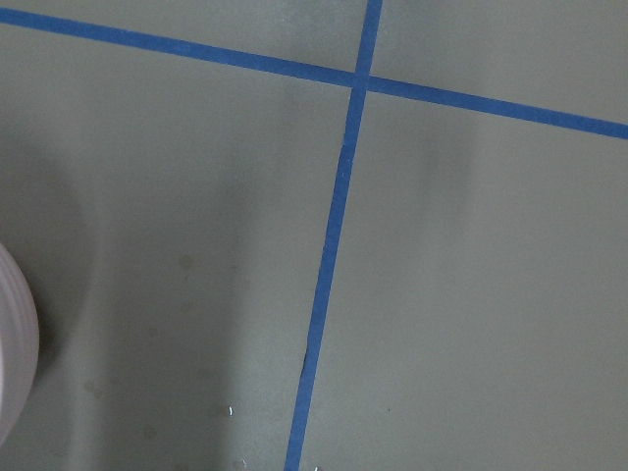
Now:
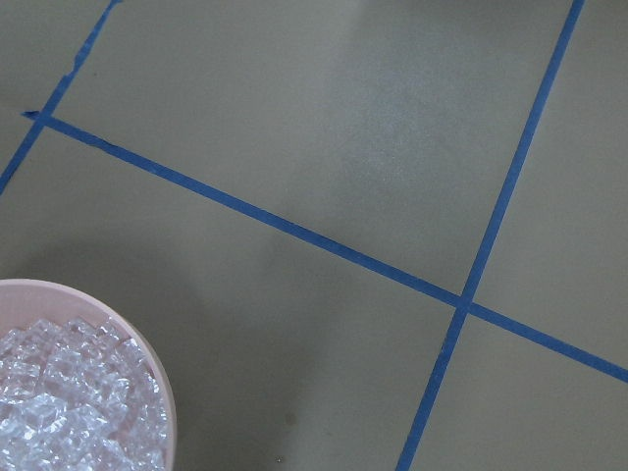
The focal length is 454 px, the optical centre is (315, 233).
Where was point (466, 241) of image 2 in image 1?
[350, 1]
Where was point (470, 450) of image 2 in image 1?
[396, 246]
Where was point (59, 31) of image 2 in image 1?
out of view
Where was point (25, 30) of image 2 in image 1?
out of view
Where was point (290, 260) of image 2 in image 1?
[135, 77]
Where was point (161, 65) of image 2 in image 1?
out of view
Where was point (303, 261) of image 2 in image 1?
[151, 75]
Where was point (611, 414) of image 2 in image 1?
[552, 168]
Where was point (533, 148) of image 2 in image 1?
out of view
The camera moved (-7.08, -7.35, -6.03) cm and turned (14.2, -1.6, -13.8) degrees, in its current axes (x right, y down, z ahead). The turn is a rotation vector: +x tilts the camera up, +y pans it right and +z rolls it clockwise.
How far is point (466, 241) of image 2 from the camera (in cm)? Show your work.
In image 1: (350, 1)
Lens distortion: small
With the camera's turn undone = (350, 1) rotated by (-14.2, 1.6, 13.8) degrees = (396, 143)
Shift in y = 143 - 241 = -98 px
Pixels from centre = 143 - 233 = -90 px
Depth = (focal length * move down - pixels from centre * move ahead) / shift = (454 * (-7.35) - (-90) * (-6.03)) / (-98) = (-3336.9 - 542.7) / (-98) = -3879.6 / (-98) = 39.6 cm
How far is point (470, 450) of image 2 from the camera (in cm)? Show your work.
In image 1: (396, 246)
Lens distortion: small
With the camera's turn undone = (396, 246) rotated by (-14.2, 1.6, 13.8) degrees = (393, 383)
Shift in x = 393 - 470 = -77 px
Pixels from centre = 393 - 315 = 78 px
Depth = (focal length * move right - pixels from centre * move ahead) / shift = (454 * (-7.08) - 78 * (-6.03)) / (-77) = (-3214.32 - (-470.34)) / (-77) = -2743.98 / (-77) = 35.6 cm
